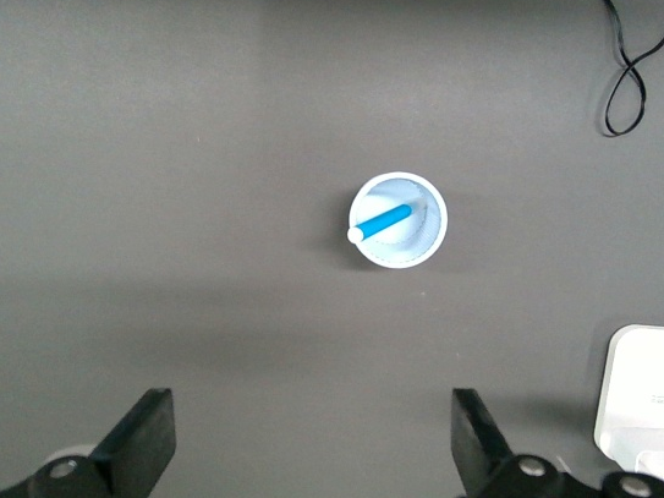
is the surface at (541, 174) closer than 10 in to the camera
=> No
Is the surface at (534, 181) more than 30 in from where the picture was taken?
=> No
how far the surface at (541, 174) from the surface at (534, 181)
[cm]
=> About 1.0 cm
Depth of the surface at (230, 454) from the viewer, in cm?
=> About 59.5 cm
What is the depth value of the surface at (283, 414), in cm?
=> About 58.3 cm
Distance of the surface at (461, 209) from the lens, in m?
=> About 0.532 m
